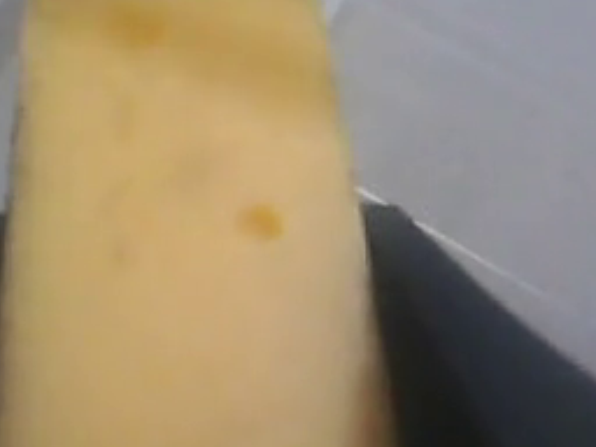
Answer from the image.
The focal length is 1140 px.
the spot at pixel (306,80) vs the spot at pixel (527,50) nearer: The spot at pixel (306,80)
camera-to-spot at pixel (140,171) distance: 4.1 inches
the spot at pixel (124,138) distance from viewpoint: 4.2 inches
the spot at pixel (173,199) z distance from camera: 4.1 inches
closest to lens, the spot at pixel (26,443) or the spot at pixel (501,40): The spot at pixel (26,443)
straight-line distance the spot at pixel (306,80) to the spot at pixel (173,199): 0.8 inches
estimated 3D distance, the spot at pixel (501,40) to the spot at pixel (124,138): 9.1 inches
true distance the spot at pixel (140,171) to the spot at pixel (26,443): 1.1 inches
